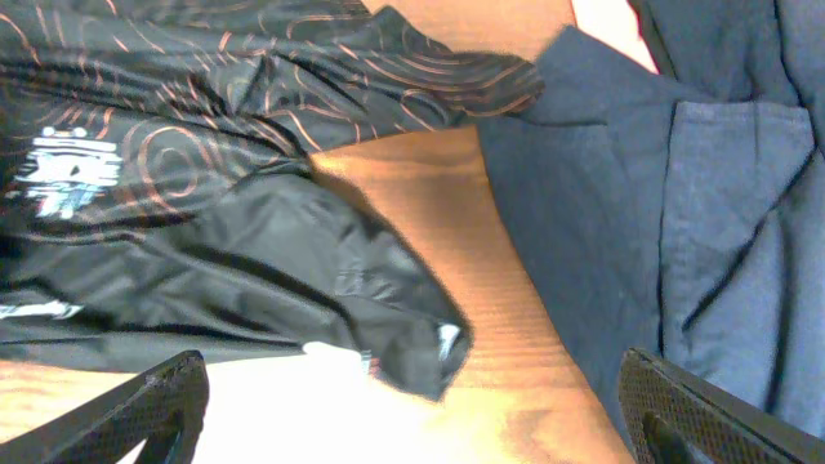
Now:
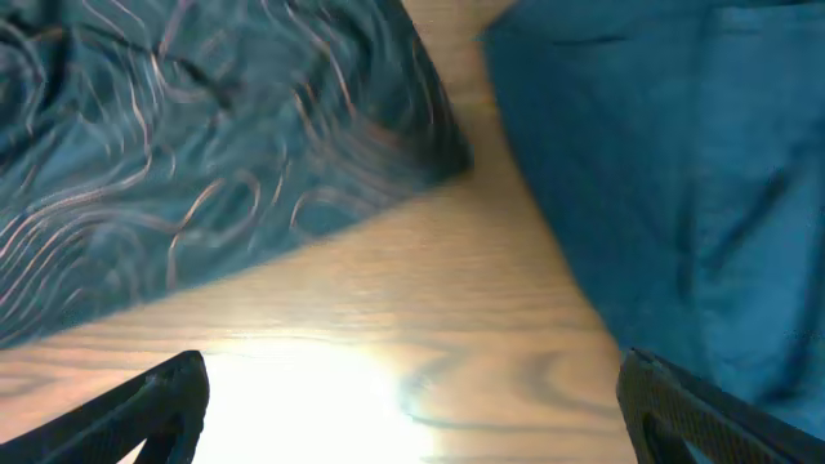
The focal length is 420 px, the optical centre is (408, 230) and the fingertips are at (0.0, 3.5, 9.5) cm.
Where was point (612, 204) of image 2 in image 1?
[595, 269]
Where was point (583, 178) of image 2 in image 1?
[567, 245]
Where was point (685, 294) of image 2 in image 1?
[663, 356]
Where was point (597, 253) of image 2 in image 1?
[581, 315]
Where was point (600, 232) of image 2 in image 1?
[584, 295]
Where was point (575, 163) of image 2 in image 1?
[560, 230]
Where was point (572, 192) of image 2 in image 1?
[558, 257]
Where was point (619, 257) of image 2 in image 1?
[602, 319]
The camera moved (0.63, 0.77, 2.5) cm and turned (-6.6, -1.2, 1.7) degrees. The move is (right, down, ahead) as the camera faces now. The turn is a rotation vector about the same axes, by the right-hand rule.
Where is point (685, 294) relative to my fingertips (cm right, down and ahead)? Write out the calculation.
Same point in image 1: (663, 356)
Lens distortion: small
With the camera's turn undone = (663, 356) rotated by (6.6, 1.2, -1.7) degrees = (671, 299)
Disparity in x = 671 - 685 = -14 px
Pixels from centre = 671 - 408 = 263 px
Depth = (focal length · move right - pixels from centre · move ahead) / disparity = (420 · 0.63 - 263 · 2.5) / (-14) = (264.6 - 657.5) / (-14) = -392.9 / (-14) = 28.1 cm
Right of the camera ≈ 18.7 cm
Down from the camera ≈ 4.4 cm
Offset = (right, down, depth) - fingertips = (18.7, 4.4, 28.1) - (0.0, 3.5, 9.5) = (18.7, 0.9, 18.6) cm
Is that point where the fingertips would close? no
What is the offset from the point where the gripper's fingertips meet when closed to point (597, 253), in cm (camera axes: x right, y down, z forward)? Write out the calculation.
Same point in image 1: (581, 315)
Lens distortion: small
With the camera's turn undone = (581, 315) rotated by (6.6, 1.2, -1.7) degrees = (590, 261)
Disparity in y = 261 - 253 = 8 px, too small to triangulate
Depth by eye ≈ 30.4 cm
Right of the camera = (x - centre x) · depth / focal length = (597 - 408) · 30.4 / 420 = 13.7 cm
Down from the camera = (y - centre y) · depth / focal length = (253 - 230) · 30.4 / 420 = 1.7 cm
Offset = (right, down, depth) - fingertips = (13.7, 1.7, 30.4) - (0.0, 3.5, 9.5) = (13.7, -1.8, 20.9) cm
Is that point where the fingertips would close? no
